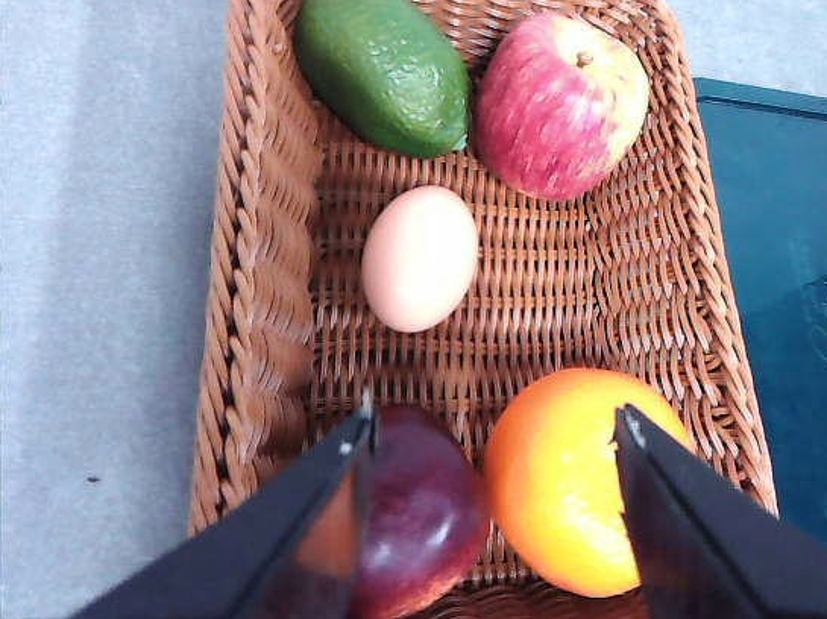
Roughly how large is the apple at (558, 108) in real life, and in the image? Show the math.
Physical size ≈ 7.6 cm
Edges: (519, 188), (598, 29)
Size in pixels = √((598 − 519)² + (188 − 29)²) = 178 px
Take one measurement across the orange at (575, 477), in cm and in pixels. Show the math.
Physical size ≈ 7.3 cm
Edges: (539, 572), (617, 373)
Size in pixels = √((617 − 539)² + (572 − 373)²) = 214 px
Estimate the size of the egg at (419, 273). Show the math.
Physical size ≈ 5.6 cm
Edges: (419, 187), (419, 329)
Size in pixels = 329 − 187 = 142 px
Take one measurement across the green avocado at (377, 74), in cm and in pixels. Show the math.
Physical size ≈ 5.6 cm
Edges: (339, 116), (430, 19)
Size in pixels = √((430 − 339)² + (116 − 19)²) = 133 px
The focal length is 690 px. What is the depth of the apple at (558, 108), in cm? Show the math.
Depth = focal length × physical size ÷ size in pixels = 690 × 7.6 ÷ 178 = 29.5 cm
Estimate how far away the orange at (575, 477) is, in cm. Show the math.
Depth = focal length × physical size ÷ size in pixels = 690 × 7.3 ÷ 214 = 23.5 cm
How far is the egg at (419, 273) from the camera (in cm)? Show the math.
Depth = focal length × physical size ÷ size in pixels = 690 × 5.6 ÷ 142 = 27.2 cm
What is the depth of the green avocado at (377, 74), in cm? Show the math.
Depth = focal length × physical size ÷ size in pixels = 690 × 5.6 ÷ 133 = 29.1 cm
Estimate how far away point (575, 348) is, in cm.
31.4
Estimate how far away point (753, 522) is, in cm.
8.6
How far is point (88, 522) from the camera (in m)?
0.236
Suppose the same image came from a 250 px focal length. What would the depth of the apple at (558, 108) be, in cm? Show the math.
Depth = focal length × physical size ÷ size in pixels = 250 × 7.6 ÷ 178 = 10.7 cm
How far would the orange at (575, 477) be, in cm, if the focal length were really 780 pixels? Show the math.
Depth = focal length × physical size ÷ size in pixels = 780 × 7.3 ÷ 214 = 26.6 cm
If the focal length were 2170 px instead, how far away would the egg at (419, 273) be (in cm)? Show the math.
Depth = focal length × physical size ÷ size in pixels = 2170 × 5.6 ÷ 142 = 85.6 cm
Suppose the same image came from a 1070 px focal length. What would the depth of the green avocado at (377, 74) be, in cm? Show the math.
Depth = focal length × physical size ÷ size in pixels = 1070 × 5.6 ÷ 133 = 45.1 cm
